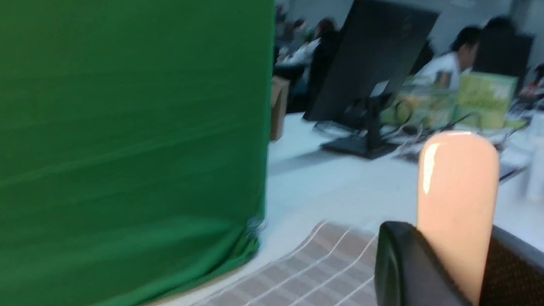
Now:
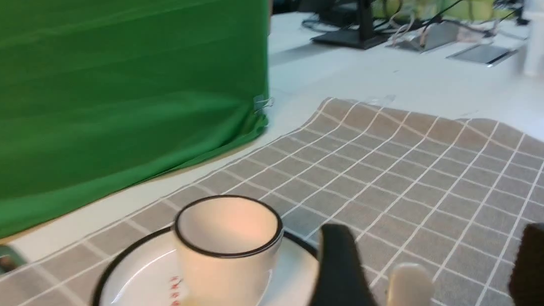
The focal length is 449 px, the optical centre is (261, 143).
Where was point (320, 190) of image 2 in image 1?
out of view
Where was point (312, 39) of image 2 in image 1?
[321, 145]
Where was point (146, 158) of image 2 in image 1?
[129, 288]
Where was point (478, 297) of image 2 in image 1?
out of view
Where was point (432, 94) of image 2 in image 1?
hidden
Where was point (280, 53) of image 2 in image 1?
[287, 159]
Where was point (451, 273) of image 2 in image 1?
out of view
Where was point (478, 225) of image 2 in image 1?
out of view
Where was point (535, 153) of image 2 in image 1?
hidden
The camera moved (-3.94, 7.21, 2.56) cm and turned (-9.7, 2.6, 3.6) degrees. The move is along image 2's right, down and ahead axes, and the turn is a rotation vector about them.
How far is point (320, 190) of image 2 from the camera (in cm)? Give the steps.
In image 1: out of view, so can't triangulate
Estimated depth ≈ 53.3 cm
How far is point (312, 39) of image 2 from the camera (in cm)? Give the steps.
In image 1: (321, 145)
Lens distortion: small
Corrected for the turn = (321, 145) rotated by (9.7, -2.6, -3.6) degrees = (299, 65)
Shift in y = 65 - 39 = 26 px
Pixels from centre = 65 - 143 = -78 px
Depth = (focal length · move down - pixels from centre · move ahead) / shift = (449 · 7.21 - (-78) · 2.56) / 26 = (3237.29 - (-199.68)) / 26 = 3436.97 / 26 = 132.2 cm
